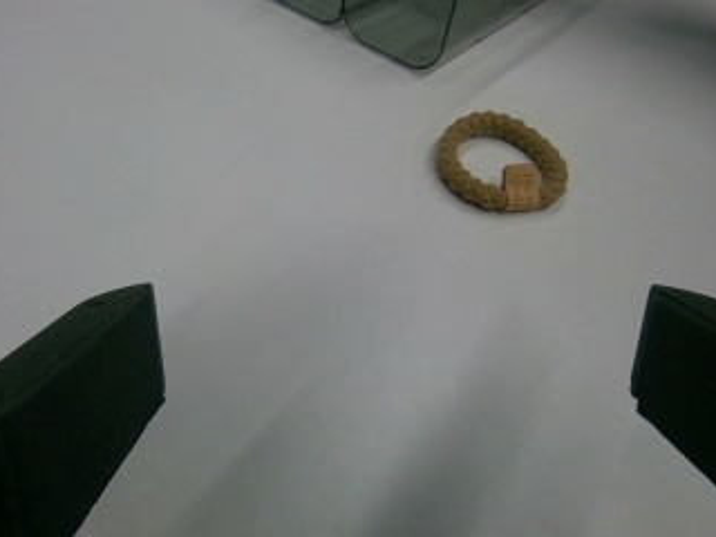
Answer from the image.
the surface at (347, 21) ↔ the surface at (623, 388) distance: 0.215m
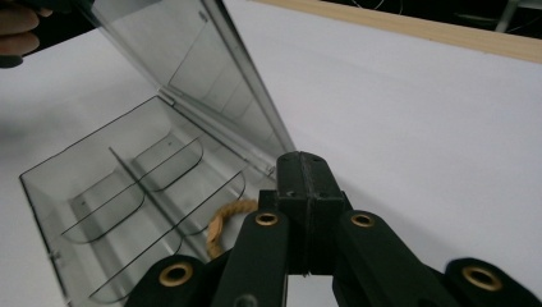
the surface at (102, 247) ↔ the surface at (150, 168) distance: 0.077m
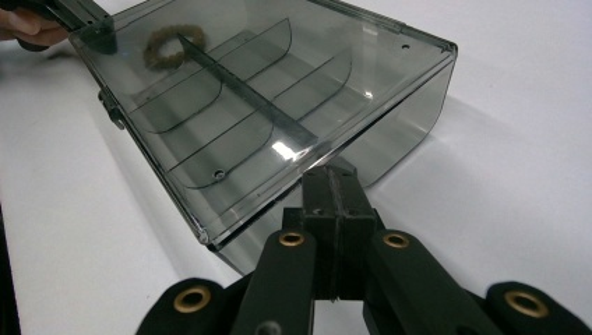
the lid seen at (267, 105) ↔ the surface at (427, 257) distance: 0.127m
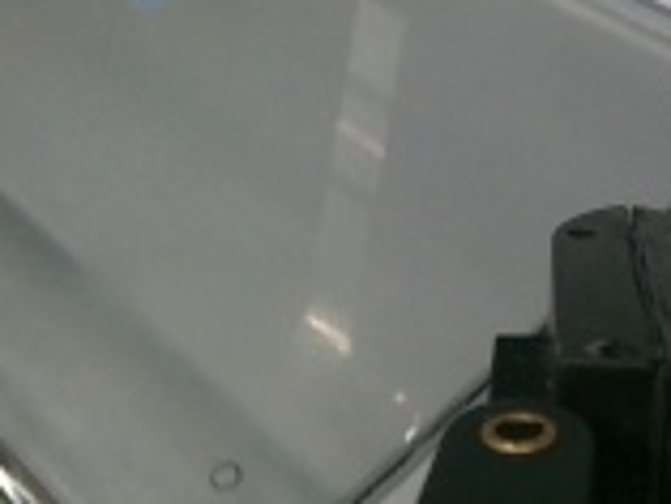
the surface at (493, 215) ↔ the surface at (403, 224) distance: 0.015m
